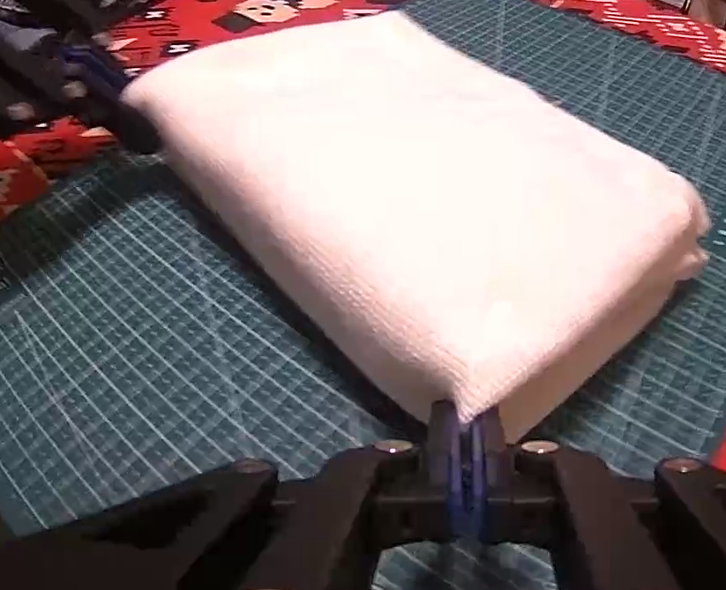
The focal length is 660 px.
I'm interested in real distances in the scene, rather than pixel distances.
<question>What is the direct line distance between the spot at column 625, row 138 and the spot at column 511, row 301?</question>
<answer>19.3 cm</answer>
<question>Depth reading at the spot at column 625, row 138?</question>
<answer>31.8 cm</answer>
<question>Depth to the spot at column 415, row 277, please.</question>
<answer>17.8 cm</answer>
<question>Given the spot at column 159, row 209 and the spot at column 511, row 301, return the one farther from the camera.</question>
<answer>the spot at column 159, row 209</answer>
